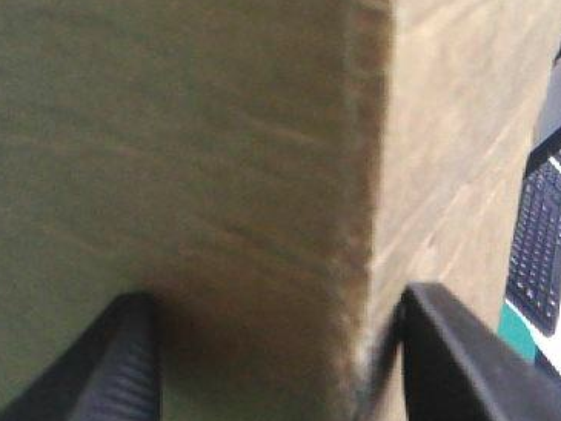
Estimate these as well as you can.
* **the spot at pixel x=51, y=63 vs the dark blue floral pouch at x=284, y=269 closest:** No dark blue floral pouch in view.
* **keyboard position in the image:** x=538, y=245
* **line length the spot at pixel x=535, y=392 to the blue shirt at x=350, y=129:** Can't see any blue shirt.
